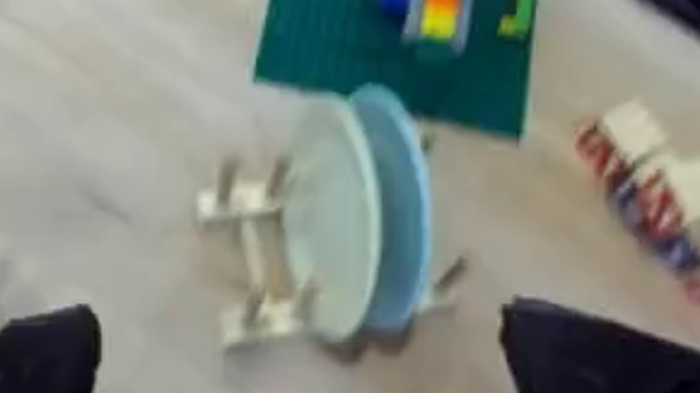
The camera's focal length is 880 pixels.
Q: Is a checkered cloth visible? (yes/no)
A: no
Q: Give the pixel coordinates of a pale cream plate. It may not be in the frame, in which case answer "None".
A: (x=339, y=223)
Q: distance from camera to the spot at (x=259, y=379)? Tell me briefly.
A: Roughly 44.2 cm.
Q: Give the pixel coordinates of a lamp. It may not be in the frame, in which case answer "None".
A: None
